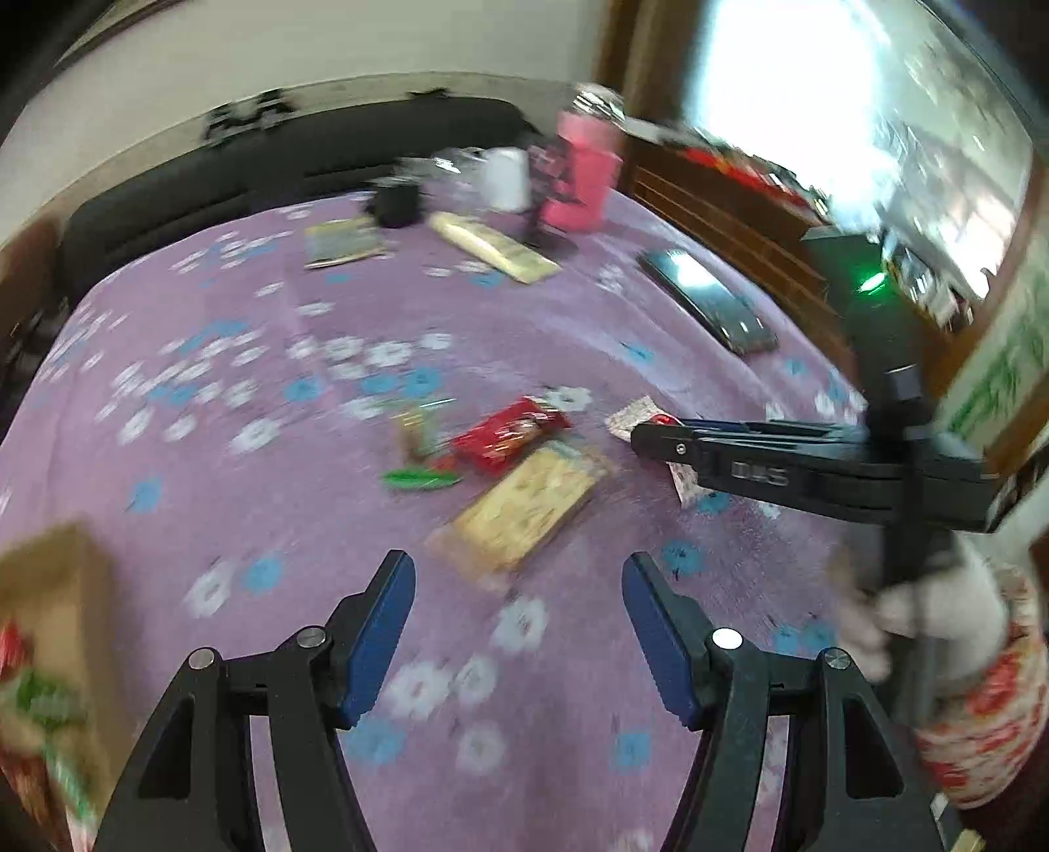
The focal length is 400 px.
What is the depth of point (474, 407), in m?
0.233
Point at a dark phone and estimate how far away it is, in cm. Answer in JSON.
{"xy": [675, 271], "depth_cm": 36.3}
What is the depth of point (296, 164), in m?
0.876
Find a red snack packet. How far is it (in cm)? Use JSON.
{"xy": [497, 439], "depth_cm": 20.3}
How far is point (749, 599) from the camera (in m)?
0.176
